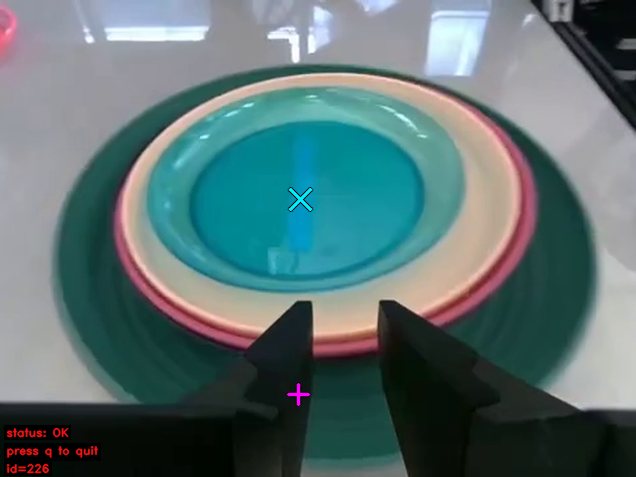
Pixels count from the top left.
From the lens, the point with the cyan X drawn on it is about 218 millimeters away.
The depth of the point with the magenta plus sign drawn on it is 71 millimeters.
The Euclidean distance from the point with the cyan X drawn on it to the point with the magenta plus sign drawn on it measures 154 millimeters.
